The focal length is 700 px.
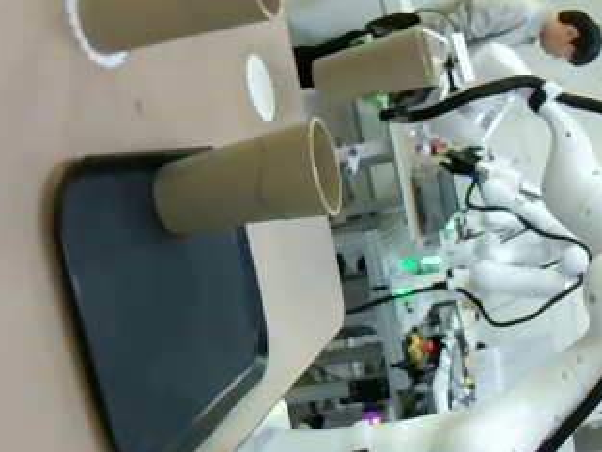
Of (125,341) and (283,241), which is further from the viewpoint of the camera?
(283,241)

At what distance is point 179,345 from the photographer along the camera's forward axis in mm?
631

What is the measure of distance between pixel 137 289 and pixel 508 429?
60.4 centimetres

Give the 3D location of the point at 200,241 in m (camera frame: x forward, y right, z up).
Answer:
(0.716, -0.103, -0.015)

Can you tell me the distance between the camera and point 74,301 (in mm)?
484

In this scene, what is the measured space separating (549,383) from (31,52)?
0.81 meters

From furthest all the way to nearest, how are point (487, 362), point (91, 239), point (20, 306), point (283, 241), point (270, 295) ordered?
point (487, 362), point (283, 241), point (270, 295), point (91, 239), point (20, 306)

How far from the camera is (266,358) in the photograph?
0.79m

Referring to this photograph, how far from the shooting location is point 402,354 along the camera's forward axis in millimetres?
2442

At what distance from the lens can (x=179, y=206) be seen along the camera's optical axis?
626 mm

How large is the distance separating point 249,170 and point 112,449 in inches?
10.05

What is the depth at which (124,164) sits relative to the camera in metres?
0.58

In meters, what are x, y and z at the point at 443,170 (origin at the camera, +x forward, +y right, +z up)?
(2.630, 0.540, 0.215)

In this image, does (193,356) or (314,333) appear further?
(314,333)

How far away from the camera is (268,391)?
2.643 feet

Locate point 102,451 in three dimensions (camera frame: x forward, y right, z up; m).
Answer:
(0.488, -0.148, -0.165)

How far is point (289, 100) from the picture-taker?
3.665ft

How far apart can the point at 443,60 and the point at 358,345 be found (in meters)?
1.79

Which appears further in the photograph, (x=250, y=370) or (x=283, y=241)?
(x=283, y=241)

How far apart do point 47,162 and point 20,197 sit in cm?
4.7

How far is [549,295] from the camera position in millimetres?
2314

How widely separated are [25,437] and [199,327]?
0.27 meters

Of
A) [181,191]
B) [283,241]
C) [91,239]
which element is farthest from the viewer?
[283,241]
